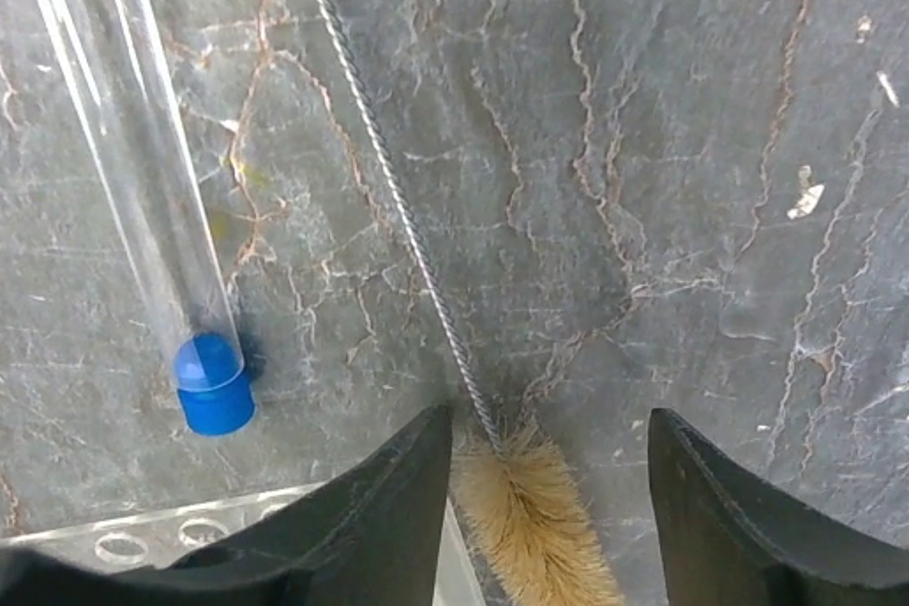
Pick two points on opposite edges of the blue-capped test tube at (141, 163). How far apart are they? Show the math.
Real size ~ 1.5 cm
Opposite edges: (100, 178), (185, 148)
Size in the image = sqrt((185 - 100)**2 + (178 - 148)**2) = 90 px
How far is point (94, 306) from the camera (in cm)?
12.4
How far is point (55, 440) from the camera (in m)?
0.143
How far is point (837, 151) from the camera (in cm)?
12.5
